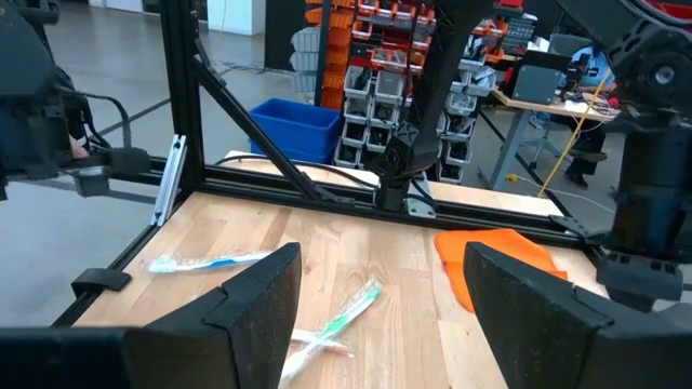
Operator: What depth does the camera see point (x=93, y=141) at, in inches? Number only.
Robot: 25.6
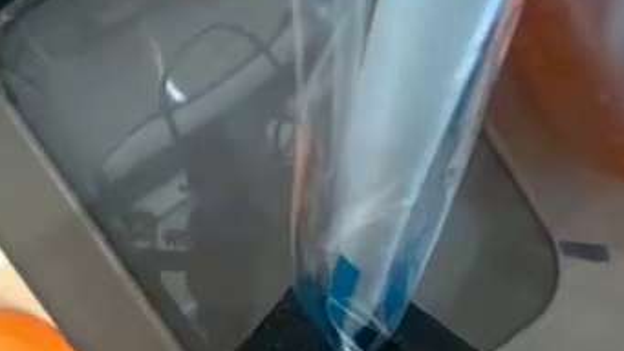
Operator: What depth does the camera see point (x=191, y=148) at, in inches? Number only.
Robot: 7.2
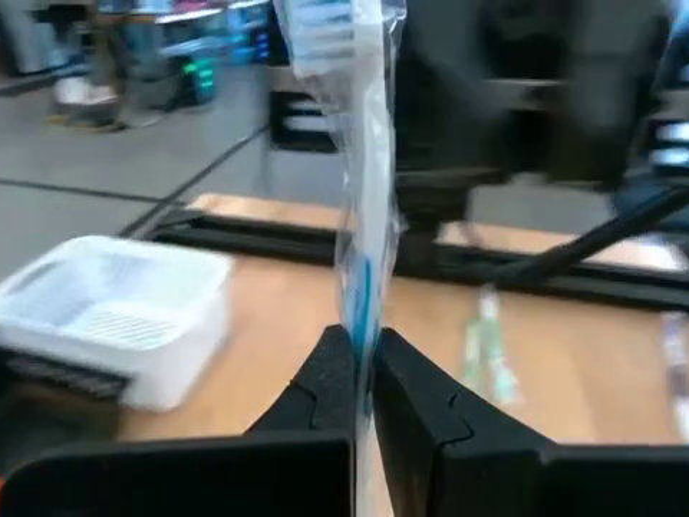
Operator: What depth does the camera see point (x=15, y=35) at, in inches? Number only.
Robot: 188.4
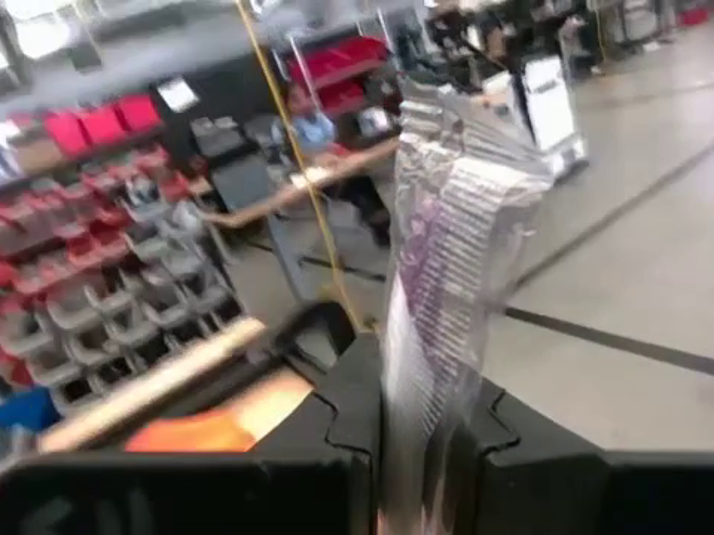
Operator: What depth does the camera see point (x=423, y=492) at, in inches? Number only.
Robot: 2.9
